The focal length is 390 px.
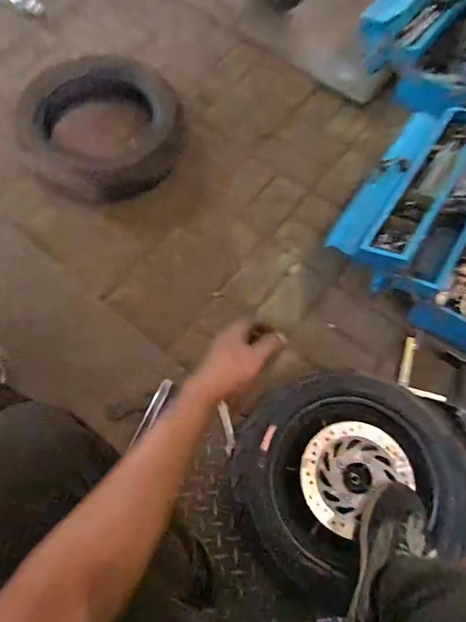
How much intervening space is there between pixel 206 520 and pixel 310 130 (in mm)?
1094

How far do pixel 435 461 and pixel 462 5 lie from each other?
52.07 inches

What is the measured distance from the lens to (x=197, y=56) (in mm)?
1324

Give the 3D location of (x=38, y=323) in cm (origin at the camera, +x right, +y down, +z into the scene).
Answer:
(-49.7, 3.3, 100.6)

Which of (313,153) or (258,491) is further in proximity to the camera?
(313,153)

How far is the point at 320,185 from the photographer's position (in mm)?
1108

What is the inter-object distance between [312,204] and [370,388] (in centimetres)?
51.3

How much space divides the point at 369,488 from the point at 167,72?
4.079 feet

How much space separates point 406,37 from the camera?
3.953 ft

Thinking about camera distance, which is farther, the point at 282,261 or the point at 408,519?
the point at 282,261

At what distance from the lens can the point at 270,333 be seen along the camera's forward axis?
1.617ft

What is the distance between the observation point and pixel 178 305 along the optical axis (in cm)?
98.7

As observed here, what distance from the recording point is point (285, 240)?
1.036 meters

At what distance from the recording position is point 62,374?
3.226 ft

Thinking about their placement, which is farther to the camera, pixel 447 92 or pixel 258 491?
pixel 447 92

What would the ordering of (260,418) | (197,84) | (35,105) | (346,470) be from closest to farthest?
(346,470) < (260,418) < (35,105) < (197,84)

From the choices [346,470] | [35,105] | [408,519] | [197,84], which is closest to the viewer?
[408,519]

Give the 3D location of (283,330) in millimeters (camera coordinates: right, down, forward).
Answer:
(122, 50, 943)

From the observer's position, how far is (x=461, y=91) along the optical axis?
43.22 inches

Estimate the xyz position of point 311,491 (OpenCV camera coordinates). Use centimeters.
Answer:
(14.7, 33.9, 70.8)

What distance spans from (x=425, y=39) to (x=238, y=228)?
0.769 m

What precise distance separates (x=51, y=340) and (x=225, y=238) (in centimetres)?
51.5

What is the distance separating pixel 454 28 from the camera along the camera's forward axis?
1.281 meters
